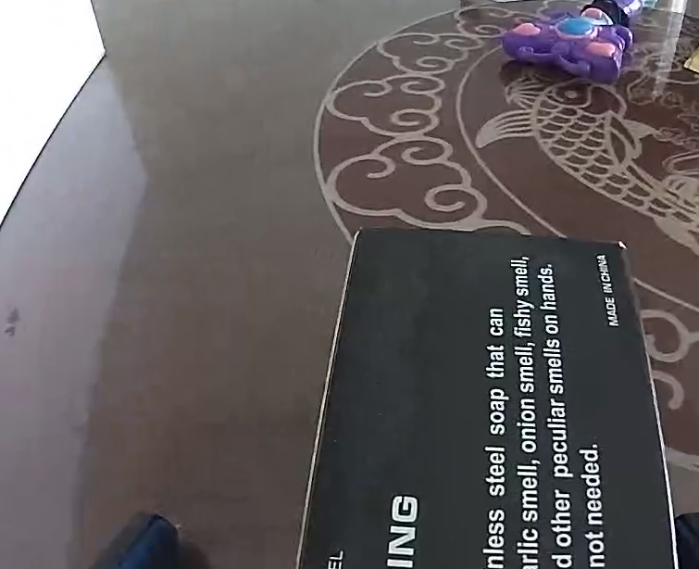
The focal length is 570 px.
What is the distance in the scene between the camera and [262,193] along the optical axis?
191 mm

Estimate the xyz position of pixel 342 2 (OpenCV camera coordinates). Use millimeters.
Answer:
(-8, -174, 321)

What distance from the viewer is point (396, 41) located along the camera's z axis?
0.885 feet

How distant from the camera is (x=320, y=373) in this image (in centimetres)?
13.9

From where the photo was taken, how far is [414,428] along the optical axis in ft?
0.286

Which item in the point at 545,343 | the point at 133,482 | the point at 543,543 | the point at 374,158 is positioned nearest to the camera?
the point at 543,543

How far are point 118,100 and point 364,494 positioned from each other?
0.250 m

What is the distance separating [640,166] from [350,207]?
107mm

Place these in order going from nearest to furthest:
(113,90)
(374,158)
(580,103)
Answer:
(374,158)
(580,103)
(113,90)

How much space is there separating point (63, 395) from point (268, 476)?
67mm

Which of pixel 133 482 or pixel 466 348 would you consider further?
pixel 133 482

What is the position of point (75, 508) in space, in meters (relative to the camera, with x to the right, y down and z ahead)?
(-0.068, 0.051, 0.119)

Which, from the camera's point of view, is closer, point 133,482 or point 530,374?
point 530,374

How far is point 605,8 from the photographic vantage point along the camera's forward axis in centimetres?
24.1

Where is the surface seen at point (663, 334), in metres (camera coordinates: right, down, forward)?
(0.084, 0.012, 0.136)

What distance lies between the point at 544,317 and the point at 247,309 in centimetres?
8.5

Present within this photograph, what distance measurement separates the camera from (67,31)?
260 millimetres

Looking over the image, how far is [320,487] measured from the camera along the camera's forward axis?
0.269 ft

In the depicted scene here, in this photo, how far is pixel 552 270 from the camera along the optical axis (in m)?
0.107

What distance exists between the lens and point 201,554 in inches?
4.31

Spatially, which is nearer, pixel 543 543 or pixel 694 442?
pixel 543 543

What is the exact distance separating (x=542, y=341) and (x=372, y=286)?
3.3cm

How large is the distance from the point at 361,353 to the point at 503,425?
27mm
